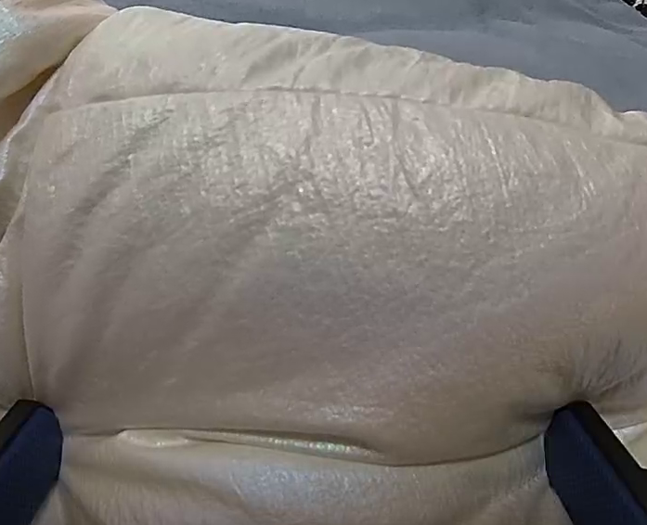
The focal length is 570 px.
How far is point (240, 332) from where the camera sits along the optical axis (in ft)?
0.299

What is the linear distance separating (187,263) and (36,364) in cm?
3.6

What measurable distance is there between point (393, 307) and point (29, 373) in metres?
0.067

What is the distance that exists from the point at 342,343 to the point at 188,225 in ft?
0.100

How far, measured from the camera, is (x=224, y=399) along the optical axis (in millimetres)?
94

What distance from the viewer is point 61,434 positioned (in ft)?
0.322

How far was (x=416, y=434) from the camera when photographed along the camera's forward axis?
93 millimetres

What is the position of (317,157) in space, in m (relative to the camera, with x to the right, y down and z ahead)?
(-0.001, -0.016, 0.089)

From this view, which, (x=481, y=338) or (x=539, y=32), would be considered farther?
(x=539, y=32)

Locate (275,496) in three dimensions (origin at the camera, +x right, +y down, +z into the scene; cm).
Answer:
(-0.8, 3.9, 8.9)

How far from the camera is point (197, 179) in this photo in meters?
0.087

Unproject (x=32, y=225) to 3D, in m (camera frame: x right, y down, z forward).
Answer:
(-0.050, -0.006, 0.090)

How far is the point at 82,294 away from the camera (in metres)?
0.090

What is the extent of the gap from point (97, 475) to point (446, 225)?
0.075m

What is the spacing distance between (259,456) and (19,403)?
47mm

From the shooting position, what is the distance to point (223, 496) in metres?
0.089

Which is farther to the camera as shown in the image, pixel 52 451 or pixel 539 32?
pixel 539 32

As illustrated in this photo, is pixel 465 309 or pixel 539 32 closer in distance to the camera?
pixel 465 309

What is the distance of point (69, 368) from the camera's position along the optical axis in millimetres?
94

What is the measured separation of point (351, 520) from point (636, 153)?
86 millimetres

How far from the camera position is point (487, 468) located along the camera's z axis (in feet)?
0.321
